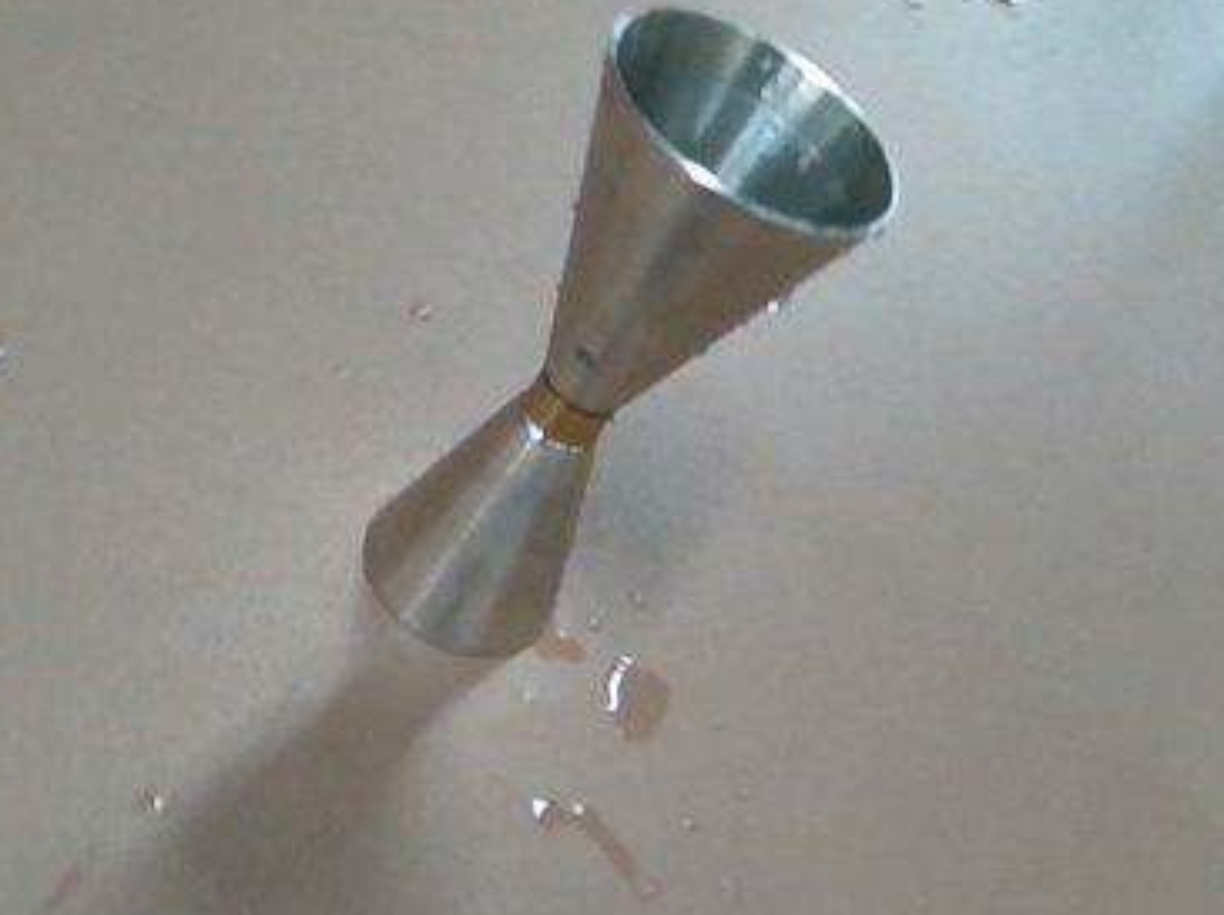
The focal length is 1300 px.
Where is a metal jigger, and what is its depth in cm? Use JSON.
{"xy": [705, 239], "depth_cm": 17.9}
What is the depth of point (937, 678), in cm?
31.4
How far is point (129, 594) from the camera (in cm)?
22.7
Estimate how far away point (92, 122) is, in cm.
29.5
